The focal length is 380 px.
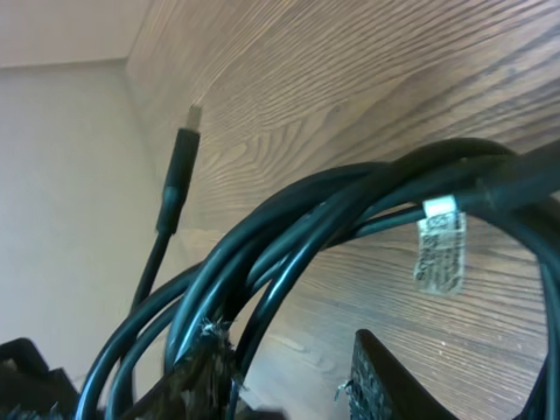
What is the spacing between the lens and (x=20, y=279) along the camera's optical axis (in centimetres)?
75.9

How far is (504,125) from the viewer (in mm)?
202

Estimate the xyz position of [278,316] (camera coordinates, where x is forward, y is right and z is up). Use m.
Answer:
(0.559, -0.002, -0.157)

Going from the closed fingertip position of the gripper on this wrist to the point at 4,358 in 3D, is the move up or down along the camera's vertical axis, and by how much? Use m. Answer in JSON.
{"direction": "down", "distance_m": 0.024}

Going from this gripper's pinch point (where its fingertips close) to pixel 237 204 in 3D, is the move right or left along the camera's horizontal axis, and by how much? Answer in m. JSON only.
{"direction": "left", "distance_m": 0.065}

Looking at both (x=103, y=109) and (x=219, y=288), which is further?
(x=103, y=109)

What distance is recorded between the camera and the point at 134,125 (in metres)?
0.88

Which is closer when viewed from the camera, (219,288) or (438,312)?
(219,288)

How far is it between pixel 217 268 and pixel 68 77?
881 mm

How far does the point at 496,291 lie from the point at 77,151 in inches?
32.58

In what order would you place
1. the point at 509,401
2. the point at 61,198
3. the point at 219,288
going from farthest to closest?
the point at 61,198, the point at 509,401, the point at 219,288

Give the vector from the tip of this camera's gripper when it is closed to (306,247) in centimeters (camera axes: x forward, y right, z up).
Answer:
(-0.6, 0.2, 2.5)

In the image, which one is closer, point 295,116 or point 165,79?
point 295,116

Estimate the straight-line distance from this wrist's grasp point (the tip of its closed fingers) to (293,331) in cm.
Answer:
45.8

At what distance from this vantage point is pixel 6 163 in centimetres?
75.2

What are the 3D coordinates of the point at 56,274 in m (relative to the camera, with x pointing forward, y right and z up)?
(0.789, -0.454, -0.132)

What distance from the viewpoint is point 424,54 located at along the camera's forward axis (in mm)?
230

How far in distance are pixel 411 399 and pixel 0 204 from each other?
2.903 ft

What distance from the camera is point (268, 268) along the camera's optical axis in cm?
9.2

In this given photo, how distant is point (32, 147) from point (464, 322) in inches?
32.80

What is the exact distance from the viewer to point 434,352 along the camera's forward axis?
30.5 centimetres

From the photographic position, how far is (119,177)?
85.7cm

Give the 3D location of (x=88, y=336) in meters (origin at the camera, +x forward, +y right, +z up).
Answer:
(0.814, -0.403, -0.267)

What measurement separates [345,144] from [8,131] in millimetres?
735

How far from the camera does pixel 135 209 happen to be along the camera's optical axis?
0.87 metres

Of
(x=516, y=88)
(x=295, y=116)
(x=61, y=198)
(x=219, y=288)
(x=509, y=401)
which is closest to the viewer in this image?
(x=219, y=288)

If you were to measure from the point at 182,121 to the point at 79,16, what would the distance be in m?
0.21
